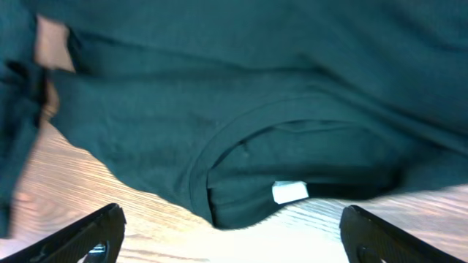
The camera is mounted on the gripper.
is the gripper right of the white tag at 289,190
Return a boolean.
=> False
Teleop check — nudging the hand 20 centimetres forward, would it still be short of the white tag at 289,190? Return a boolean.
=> False
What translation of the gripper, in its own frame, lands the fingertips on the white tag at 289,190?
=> Right by 5.2 centimetres, down by 6.9 centimetres and forward by 10.3 centimetres
